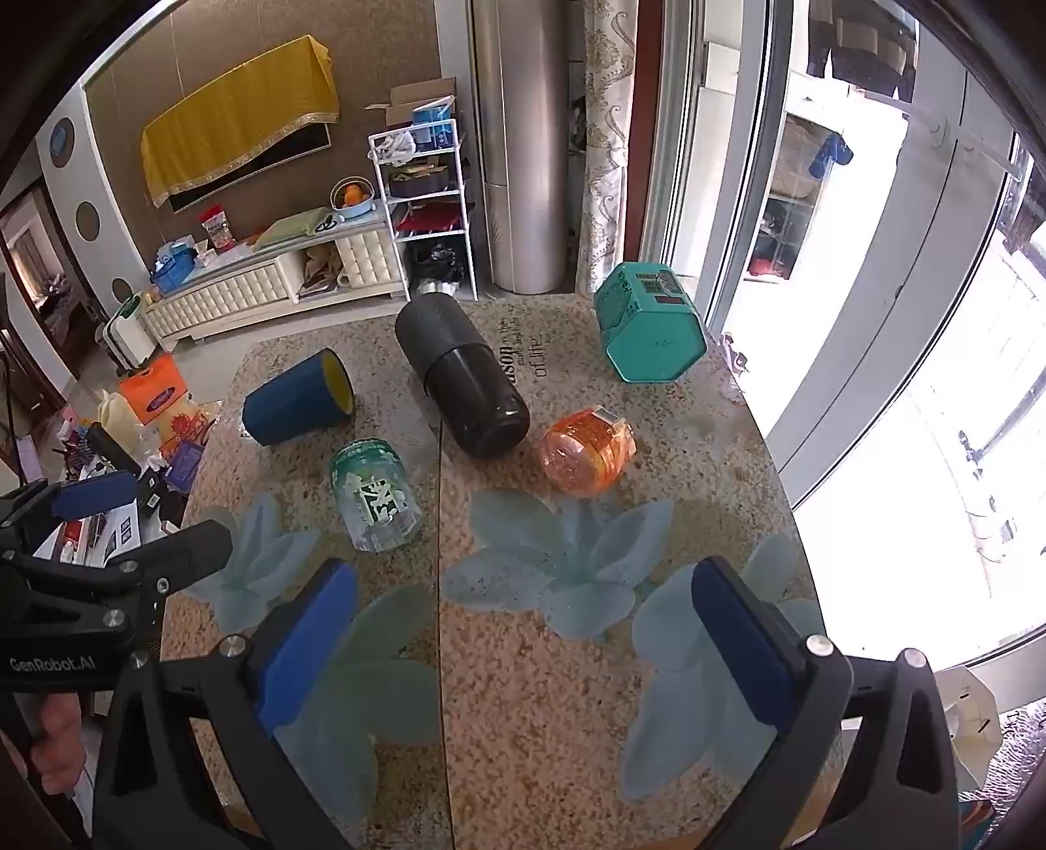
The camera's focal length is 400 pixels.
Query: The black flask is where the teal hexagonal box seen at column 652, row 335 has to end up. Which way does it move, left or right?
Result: left
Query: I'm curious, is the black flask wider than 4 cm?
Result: yes
